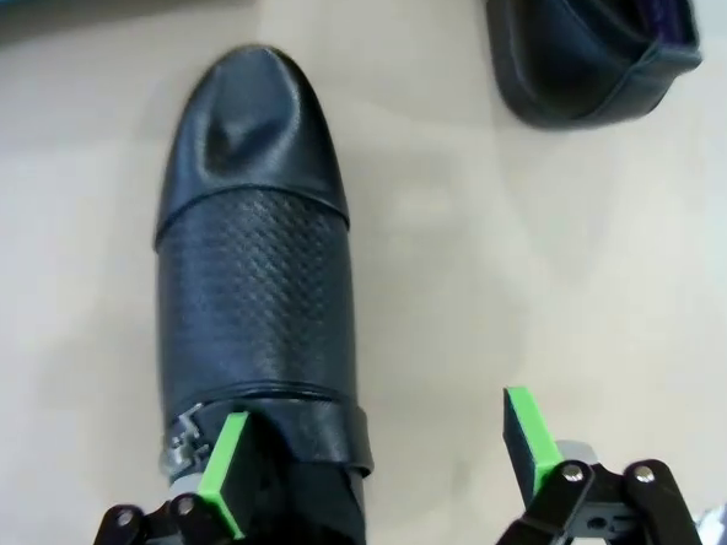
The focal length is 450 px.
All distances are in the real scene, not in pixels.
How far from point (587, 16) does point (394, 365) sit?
18.0 centimetres

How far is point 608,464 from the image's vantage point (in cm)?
24.3

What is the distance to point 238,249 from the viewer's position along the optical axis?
0.501 ft

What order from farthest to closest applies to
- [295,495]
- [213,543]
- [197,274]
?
[197,274], [295,495], [213,543]

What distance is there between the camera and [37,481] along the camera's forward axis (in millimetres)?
211

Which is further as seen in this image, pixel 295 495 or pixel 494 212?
pixel 494 212

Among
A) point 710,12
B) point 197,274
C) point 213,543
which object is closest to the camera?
point 213,543

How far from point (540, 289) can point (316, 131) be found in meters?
0.14

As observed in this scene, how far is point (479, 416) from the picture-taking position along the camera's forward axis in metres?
0.23

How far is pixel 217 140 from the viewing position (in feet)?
0.54

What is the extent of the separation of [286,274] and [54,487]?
228 mm

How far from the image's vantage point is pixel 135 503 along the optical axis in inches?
8.59

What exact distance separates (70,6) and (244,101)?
0.14m

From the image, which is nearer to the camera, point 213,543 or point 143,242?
point 213,543

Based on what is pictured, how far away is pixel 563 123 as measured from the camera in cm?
20.9

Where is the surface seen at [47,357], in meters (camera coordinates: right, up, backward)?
(-0.178, -0.047, -0.203)

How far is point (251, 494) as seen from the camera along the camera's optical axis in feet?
0.39

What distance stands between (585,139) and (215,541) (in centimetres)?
24.2

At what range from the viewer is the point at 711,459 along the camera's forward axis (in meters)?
0.26

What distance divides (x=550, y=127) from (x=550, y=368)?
0.430ft

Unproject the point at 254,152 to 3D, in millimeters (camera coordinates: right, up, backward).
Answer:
(-41, 46, -162)

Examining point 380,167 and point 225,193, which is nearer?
point 225,193

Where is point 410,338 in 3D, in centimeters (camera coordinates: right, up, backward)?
(2.3, -3.3, -21.9)
